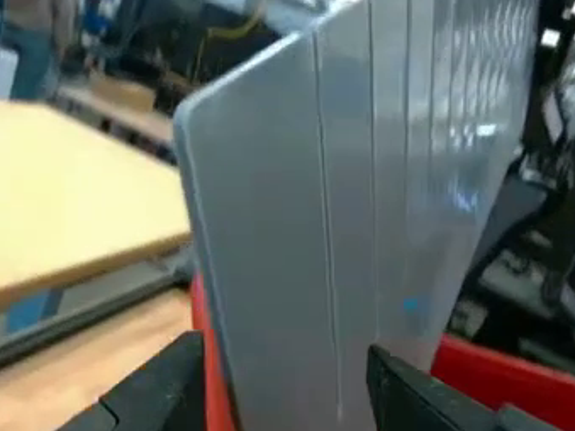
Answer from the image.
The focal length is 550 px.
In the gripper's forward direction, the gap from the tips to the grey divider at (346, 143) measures 1.2 in.
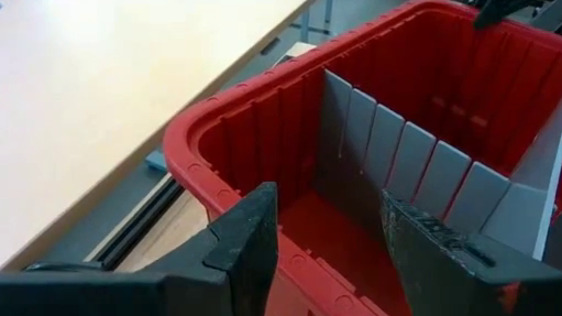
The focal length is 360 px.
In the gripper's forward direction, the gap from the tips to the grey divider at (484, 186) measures 6.3 in.
